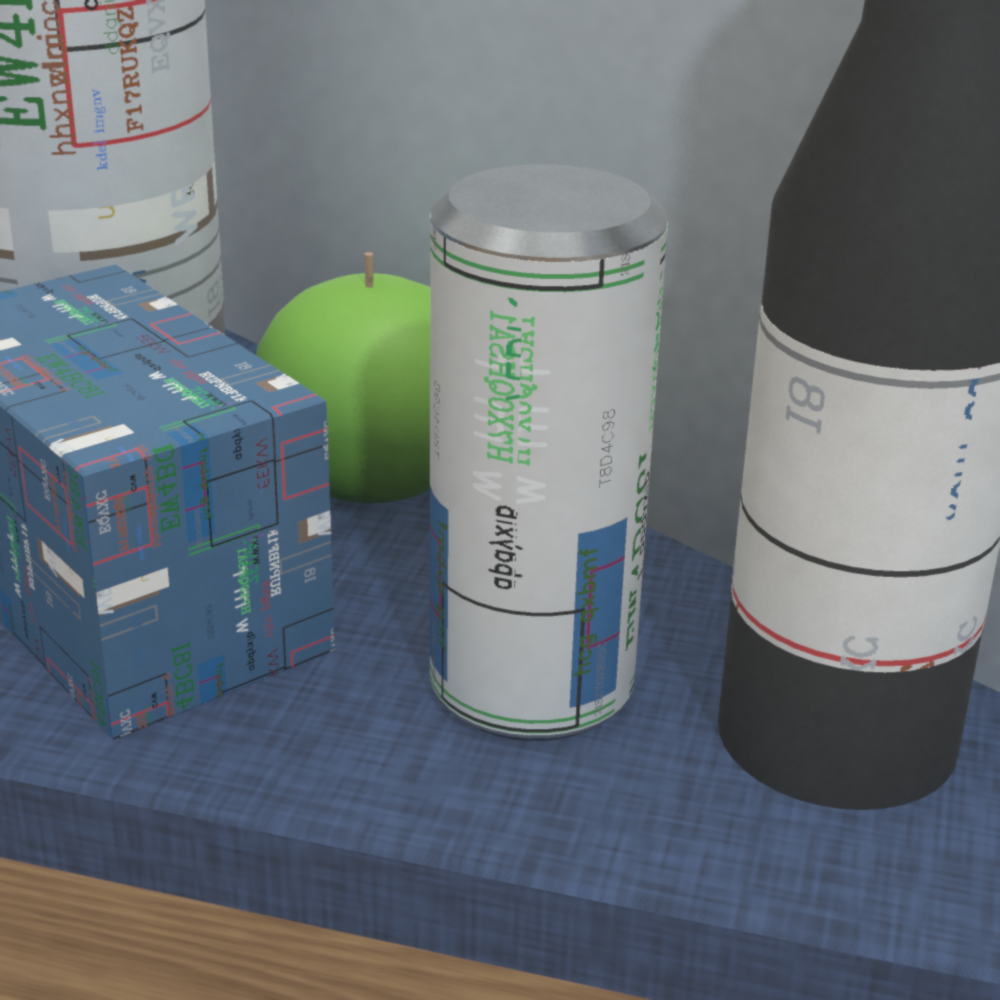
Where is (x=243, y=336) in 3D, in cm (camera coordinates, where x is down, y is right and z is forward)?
(-6.1, -9.6, 63.4)

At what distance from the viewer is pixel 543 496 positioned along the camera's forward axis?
38.6 cm

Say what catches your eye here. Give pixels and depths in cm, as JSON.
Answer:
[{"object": "can", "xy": [540, 443], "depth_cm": 37.9}]

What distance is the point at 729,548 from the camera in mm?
498

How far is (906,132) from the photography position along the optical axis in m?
0.334

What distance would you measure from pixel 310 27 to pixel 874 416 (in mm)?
273

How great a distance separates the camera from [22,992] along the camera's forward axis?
53.74 inches

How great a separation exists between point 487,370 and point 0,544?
0.499 feet

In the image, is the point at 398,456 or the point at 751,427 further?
the point at 398,456

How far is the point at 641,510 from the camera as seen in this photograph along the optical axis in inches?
15.96

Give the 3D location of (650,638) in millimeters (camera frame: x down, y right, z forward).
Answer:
(38, 41, 466)

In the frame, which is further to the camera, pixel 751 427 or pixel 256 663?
pixel 256 663

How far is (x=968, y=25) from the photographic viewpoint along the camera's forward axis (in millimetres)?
327

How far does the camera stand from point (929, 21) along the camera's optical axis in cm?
32.8

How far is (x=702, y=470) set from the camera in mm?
494

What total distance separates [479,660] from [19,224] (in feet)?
0.657

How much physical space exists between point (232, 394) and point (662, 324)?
5.20 inches

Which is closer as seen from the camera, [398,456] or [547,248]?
[547,248]
